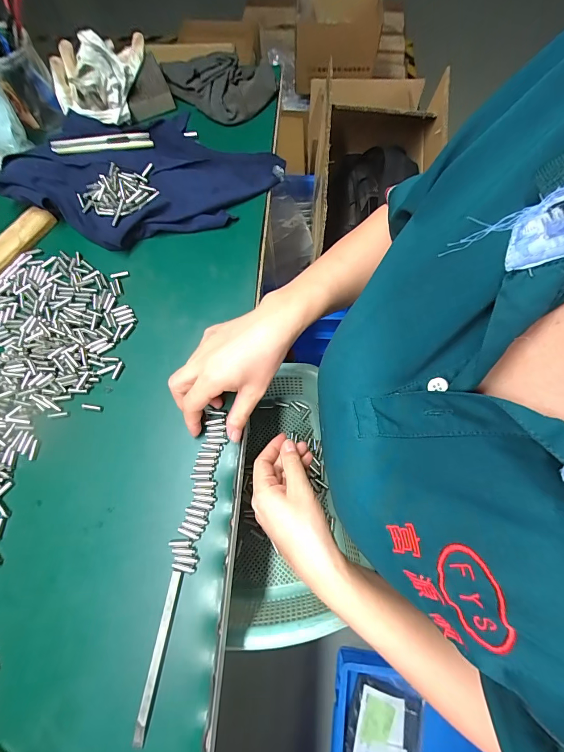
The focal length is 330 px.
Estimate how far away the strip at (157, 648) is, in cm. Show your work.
Edge pixels: (178, 571), (136, 747)
Actual span ≈ 15.2 cm
Apparent span = √((178 - 136)² + (747 - 571)²) = 181 px
Distance from the camera = focal length × actual span / apparent span = 330 × 15.2 / 181 = 27.7 cm
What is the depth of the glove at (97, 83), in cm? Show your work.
Edge pixels: (49, 61), (143, 61)
Actual span ≈ 13.7 cm
Apparent span = 143 - 49 = 94 px
Distance from the camera = focal length × actual span / apparent span = 330 × 13.7 / 94 = 48.1 cm
